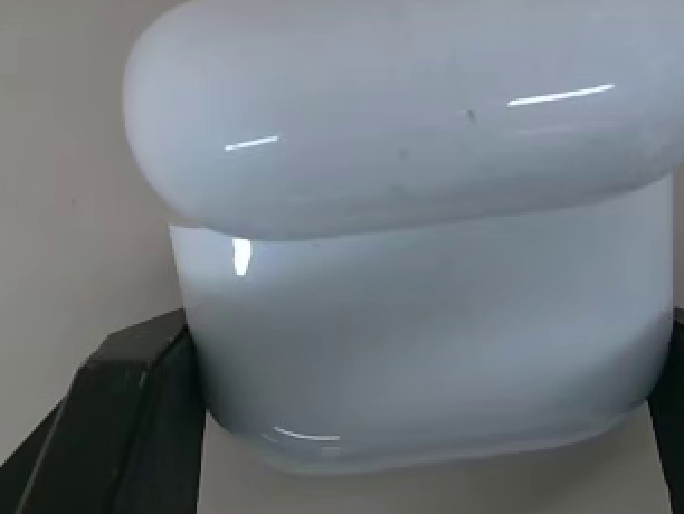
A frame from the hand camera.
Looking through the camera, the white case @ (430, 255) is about eight centimetres away.
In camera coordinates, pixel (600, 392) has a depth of nine centimetres.
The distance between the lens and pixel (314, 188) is seven centimetres.
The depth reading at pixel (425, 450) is nine centimetres.
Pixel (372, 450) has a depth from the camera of nine centimetres.
